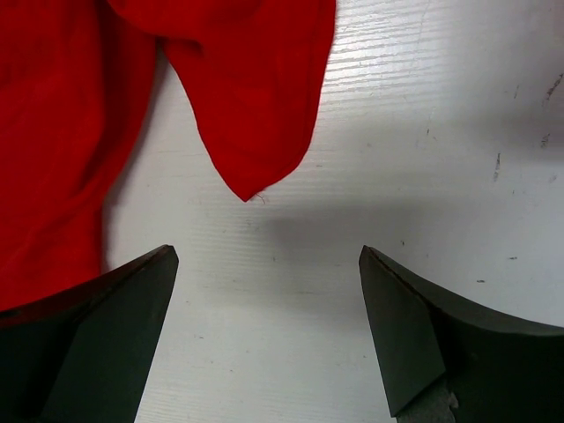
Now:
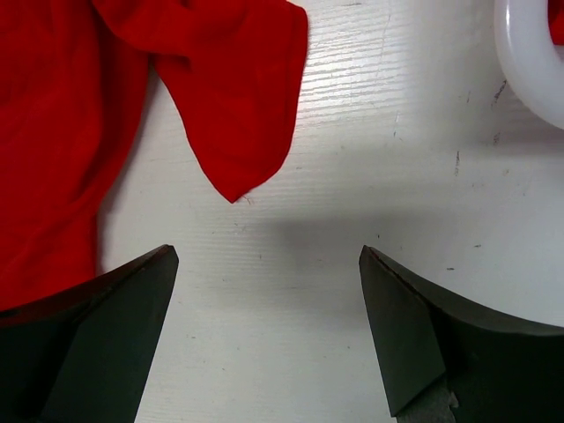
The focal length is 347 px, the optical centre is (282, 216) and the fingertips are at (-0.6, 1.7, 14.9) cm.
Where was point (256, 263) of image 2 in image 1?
[268, 264]
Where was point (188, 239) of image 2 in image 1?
[197, 237]
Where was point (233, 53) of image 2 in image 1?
[251, 37]
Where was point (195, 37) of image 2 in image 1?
[208, 19]
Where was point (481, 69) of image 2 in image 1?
[534, 60]
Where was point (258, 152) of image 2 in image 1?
[275, 147]
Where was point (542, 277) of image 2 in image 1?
out of view
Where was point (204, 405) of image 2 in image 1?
[211, 405]
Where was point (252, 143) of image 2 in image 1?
[268, 138]
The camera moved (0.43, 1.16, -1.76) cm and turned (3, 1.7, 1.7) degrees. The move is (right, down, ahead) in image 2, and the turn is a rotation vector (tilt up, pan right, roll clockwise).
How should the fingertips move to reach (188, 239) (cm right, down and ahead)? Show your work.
Match in image 1: (197, 237)
Lens distortion: small
Corrected for the turn = (197, 237) rotated by (-3, -1.7, -1.7) degrees = (187, 258)
Disparity in y = 258 - 239 = 19 px
Pixels from centre = 258 - 216 = 42 px
Depth = (focal length * move down - pixels from centre * move ahead) / disparity = (347 * 1.16 - 42 * (-1.76)) / 19 = (402.52 - (-73.92)) / 19 = 476.44 / 19 = 25.1 cm
Right of the camera = (x - centre x) * depth / focal length = (188 - 282) * 25.1 / 347 = -6.8 cm
Down from the camera = (y - centre y) * depth / focal length = (239 - 216) * 25.1 / 347 = 1.7 cm
Offset = (right, down, depth) - fingertips = (-6.8, 1.7, 25.1) - (-0.6, 1.7, 14.9) = (-6.2, 0.0, 10.2) cm
Between the fingers? no
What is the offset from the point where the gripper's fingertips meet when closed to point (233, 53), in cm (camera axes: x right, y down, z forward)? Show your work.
Match in image 1: (251, 37)
Lens distortion: small
Corrected for the turn = (251, 37) rotated by (-3, -1.7, -1.7) degrees = (237, 60)
Disparity in y = 60 - 53 = 7 px, too small to triangulate
Estimated depth ~ 18.0 cm
Right of the camera ~ -2.5 cm
Down from the camera ~ -8.6 cm
Offset = (right, down, depth) - fingertips = (-2.5, -8.6, 18.0) - (-0.6, 1.7, 14.9) = (-1.9, -10.3, 3.1) cm
Between the fingers? no
